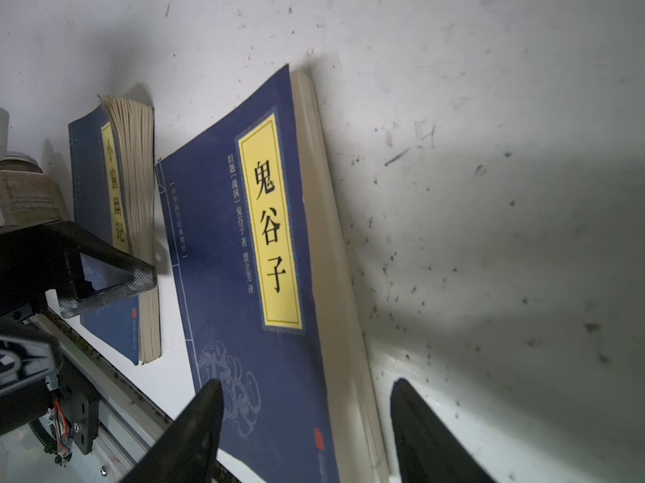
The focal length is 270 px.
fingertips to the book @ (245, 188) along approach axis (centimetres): 7.6
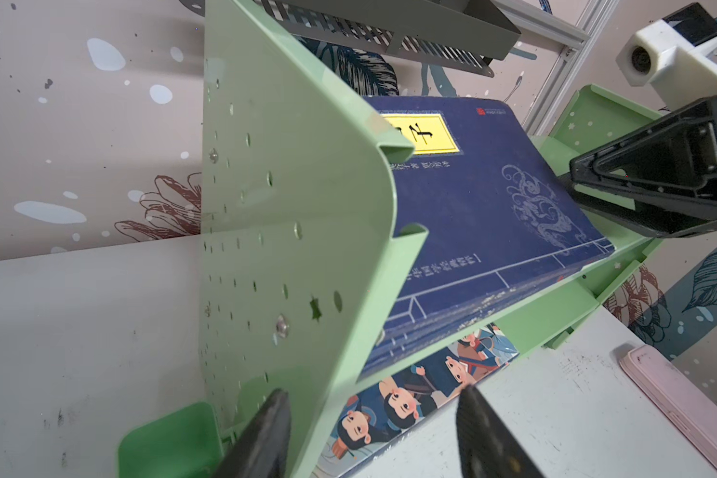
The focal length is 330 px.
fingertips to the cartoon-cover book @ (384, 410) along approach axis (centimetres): 9.3
